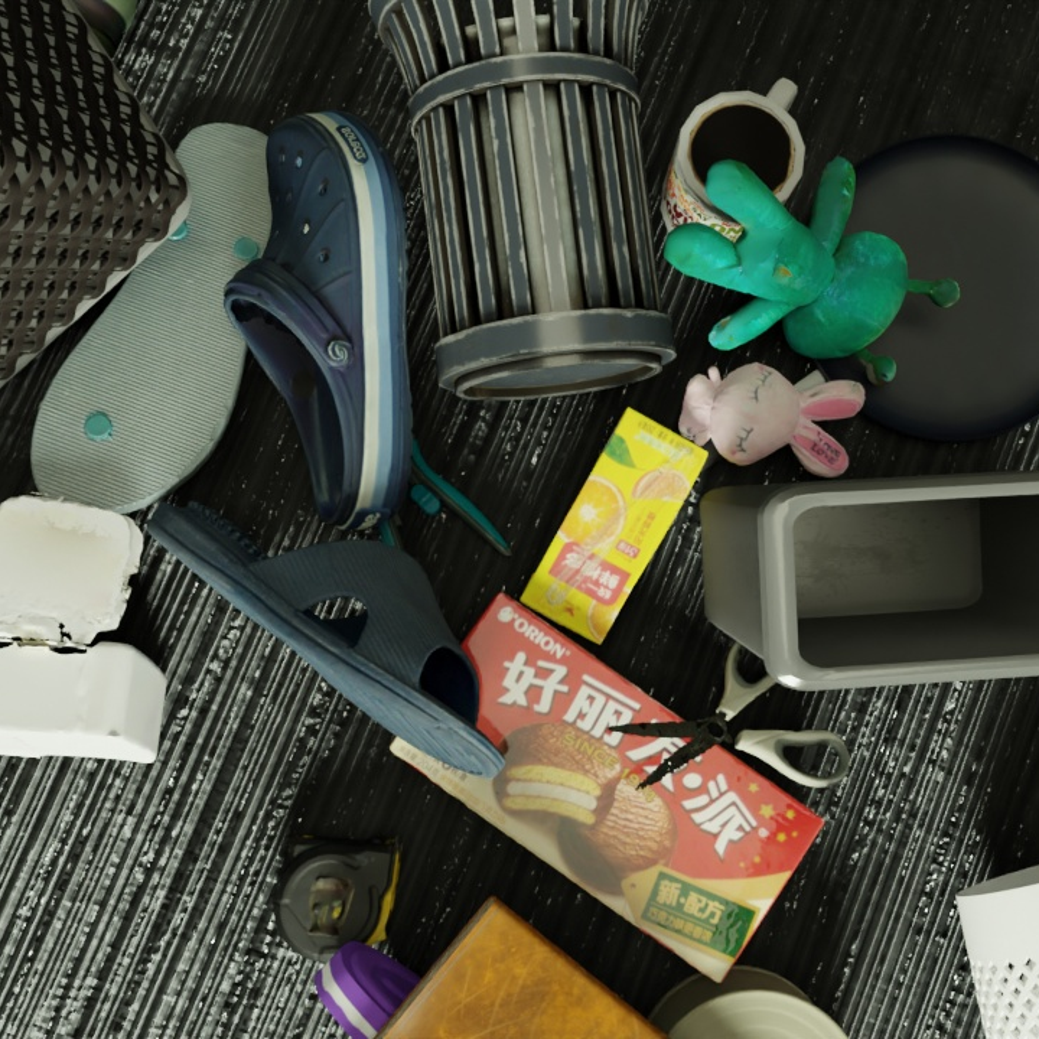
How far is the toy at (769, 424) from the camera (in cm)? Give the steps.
Edge pixels: (687, 383), (857, 413)
Actual span ≈ 10.5 cm
Span in the image = √((857 − 687)² + (413 − 383)²) = 173 px
Focal length ≈ 1320 px
Distance from the camera = focal length × actual span / span in the image = 1320 × 10.5 / 173 = 80.1 cm
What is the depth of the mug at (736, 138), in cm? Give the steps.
Edge pixels: (732, 91), (732, 240)
Actual span ≈ 9.2 cm
Span in the image = 240 − 91 = 149 px
Distance from the camera = focal length × actual span / span in the image = 1320 × 9.2 / 149 = 81.5 cm
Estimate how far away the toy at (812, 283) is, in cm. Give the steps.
Edge pixels: (664, 245), (960, 295)
Actual span ≈ 17.5 cm
Span in the image = √((960 − 664)² + (295 − 245)²) = 300 px
Distance from the camera = focal length × actual span / span in the image = 1320 × 17.5 / 300 = 77.0 cm
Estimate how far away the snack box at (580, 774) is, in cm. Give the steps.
Edge pixels: (462, 643), (790, 875)
Actual span ≈ 23.8 cm
Span in the image = √((790 − 462)² + (875 − 643)²) = 402 px
Distance from the camera = focal length × actual span / span in the image = 1320 × 23.8 / 402 = 78.1 cm
